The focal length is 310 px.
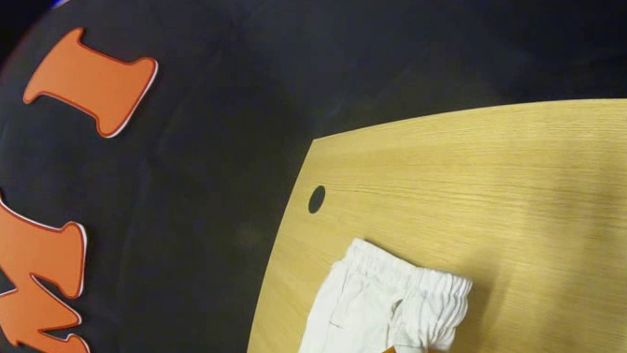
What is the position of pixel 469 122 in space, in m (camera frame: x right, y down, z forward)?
(0.178, -0.079, 0.314)

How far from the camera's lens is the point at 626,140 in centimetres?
13.7

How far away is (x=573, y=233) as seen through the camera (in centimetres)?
15.2

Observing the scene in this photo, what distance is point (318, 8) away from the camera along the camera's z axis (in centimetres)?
58.1

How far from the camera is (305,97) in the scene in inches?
26.63

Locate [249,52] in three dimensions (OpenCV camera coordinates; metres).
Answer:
(-0.148, -0.284, 0.559)

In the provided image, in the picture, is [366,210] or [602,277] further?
[366,210]

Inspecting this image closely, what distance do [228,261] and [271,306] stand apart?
0.133 meters

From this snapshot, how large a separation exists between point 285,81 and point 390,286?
1.688ft

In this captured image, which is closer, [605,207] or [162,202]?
[605,207]

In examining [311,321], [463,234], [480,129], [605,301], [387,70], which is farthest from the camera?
[387,70]

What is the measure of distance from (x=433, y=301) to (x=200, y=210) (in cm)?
49.2

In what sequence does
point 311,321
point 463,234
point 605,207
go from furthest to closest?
point 311,321
point 463,234
point 605,207

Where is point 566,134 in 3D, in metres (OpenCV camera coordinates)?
(0.216, -0.054, 0.194)

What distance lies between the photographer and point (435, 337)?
0.376 ft

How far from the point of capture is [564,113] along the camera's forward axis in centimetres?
20.4

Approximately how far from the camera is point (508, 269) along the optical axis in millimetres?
187

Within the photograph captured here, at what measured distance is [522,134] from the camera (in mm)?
239

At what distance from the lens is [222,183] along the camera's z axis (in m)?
0.564

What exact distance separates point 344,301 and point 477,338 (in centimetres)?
17.5

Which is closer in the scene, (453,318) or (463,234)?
(453,318)

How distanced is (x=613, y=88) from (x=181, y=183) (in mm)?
1182

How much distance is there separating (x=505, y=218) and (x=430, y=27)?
0.570 metres
